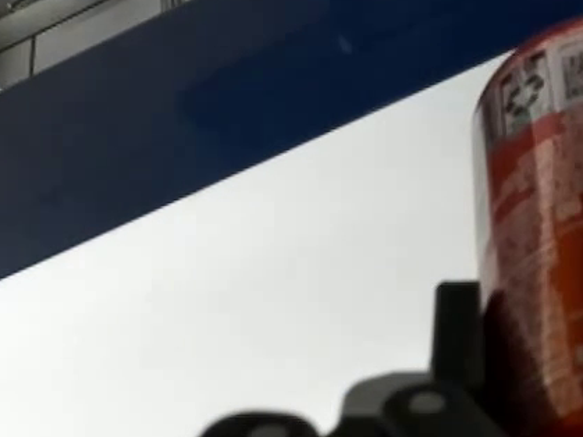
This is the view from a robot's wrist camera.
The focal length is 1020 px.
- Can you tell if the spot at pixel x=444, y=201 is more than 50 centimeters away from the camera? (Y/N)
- N
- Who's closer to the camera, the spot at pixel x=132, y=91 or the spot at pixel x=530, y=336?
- Comparing the spot at pixel x=132, y=91 with the spot at pixel x=530, y=336, the nearer to the camera is the spot at pixel x=530, y=336.
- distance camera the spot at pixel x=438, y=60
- Relative to the camera, the spot at pixel x=438, y=60 sits at a depth of 23.1 centimeters.
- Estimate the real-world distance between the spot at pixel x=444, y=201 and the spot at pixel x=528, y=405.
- The 3D distance between the spot at pixel x=444, y=201 and the spot at pixel x=528, y=405 comes to 12.5 centimeters.
